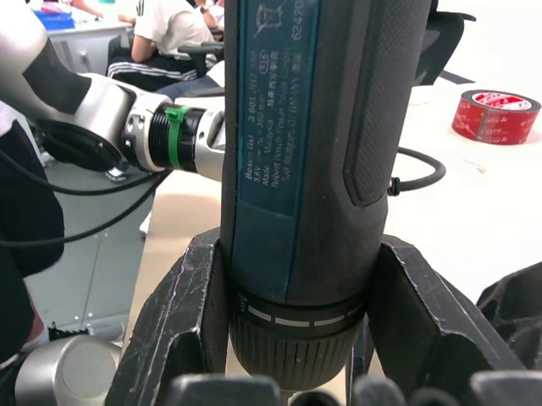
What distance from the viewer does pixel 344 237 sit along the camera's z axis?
0.064 m

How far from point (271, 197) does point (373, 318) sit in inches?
1.75

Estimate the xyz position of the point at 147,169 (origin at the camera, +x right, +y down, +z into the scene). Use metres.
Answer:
(-0.107, -0.025, 0.280)

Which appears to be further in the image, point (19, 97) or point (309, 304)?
point (19, 97)

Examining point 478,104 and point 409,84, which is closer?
point 409,84

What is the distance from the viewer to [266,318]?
0.074m

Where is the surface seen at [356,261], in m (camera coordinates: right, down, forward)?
(0.017, 0.013, 0.069)

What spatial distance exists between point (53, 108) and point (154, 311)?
24.8 cm

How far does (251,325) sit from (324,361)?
2.2 centimetres

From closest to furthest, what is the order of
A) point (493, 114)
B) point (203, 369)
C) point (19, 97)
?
point (203, 369) → point (19, 97) → point (493, 114)

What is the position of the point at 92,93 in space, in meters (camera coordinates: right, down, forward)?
(-0.142, -0.083, 0.257)

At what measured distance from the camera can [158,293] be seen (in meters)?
0.065

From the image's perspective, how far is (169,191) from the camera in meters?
0.351

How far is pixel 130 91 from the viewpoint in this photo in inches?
10.68

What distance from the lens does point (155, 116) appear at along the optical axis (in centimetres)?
26.1

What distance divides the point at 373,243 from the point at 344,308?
16 millimetres

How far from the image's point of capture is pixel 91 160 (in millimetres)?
264

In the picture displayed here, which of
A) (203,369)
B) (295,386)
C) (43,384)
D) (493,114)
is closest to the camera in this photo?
(203,369)

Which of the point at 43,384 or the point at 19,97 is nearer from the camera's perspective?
the point at 19,97

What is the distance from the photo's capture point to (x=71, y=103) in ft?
0.816

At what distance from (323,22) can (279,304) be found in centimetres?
5.4

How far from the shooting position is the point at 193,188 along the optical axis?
0.358 meters

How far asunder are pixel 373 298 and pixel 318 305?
0.019m
